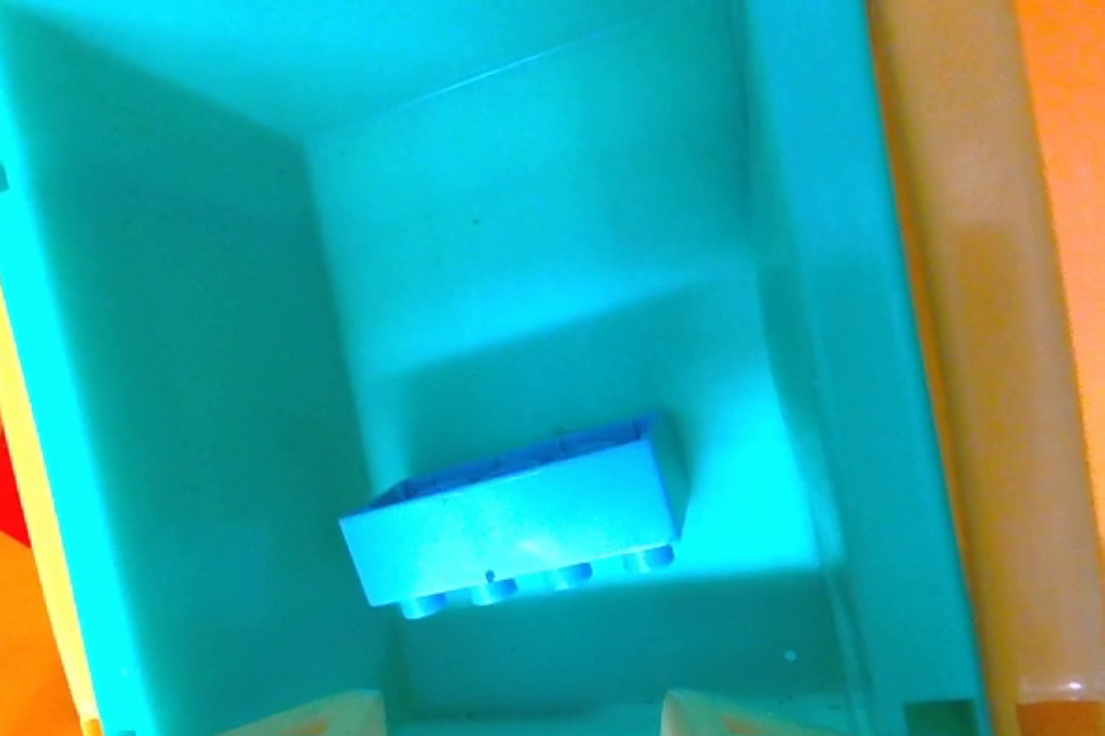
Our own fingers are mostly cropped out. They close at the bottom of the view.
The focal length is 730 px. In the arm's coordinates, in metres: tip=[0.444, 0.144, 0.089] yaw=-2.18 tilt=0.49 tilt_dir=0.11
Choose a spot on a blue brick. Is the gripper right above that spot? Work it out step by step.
Blue brick: at (518, 515)
Going straight down, the gripper lands at: (630, 582)
Gap right in the image ≈ -0.013 m
Gap up in the image ≈ 0.020 m
Image right, in the arm's axes = (cos(yaw), sin(yaw)) = (cos(-2.18), sin(-2.18)) = (-0.572, -0.820)
Image up, in the arm's axes = (-sin(yaw), cos(yaw)) = (0.820, -0.572)
Move = gap right × image right + gap up × image up = -0.013 × (-0.572, -0.820) + 0.020 × (0.820, -0.572) = (0.024, -0.001) m
Goal = tip + move = (0.444, 0.144) + (0.024, -0.001) = (0.468, 0.143) m
Length of the move = √(0.024² + (-0.001)²) = 0.024 m
Lined up (within 0.02 m)? 0.024 ≥ 0.02, so no
